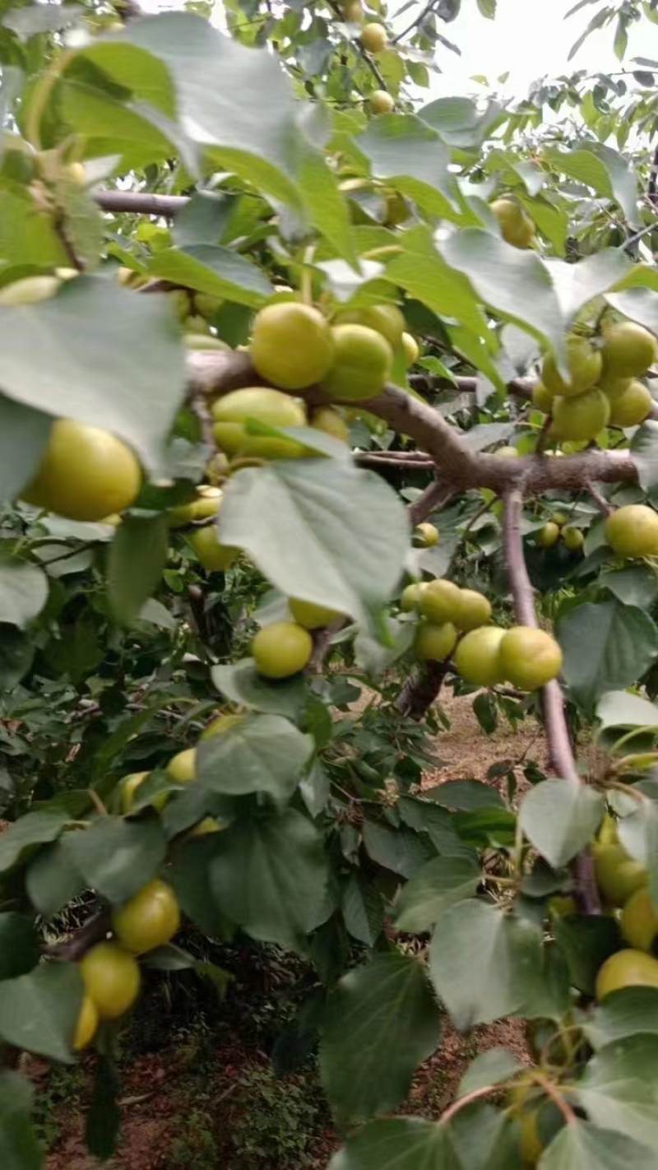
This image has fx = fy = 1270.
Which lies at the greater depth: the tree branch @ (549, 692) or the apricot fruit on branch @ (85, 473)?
the tree branch
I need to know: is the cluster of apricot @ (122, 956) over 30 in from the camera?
no
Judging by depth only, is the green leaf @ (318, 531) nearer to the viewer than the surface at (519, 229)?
yes
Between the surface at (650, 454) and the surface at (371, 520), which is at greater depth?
the surface at (650, 454)
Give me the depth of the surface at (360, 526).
about 17.8 in
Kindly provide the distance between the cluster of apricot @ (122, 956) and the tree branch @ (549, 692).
about 9.7 in
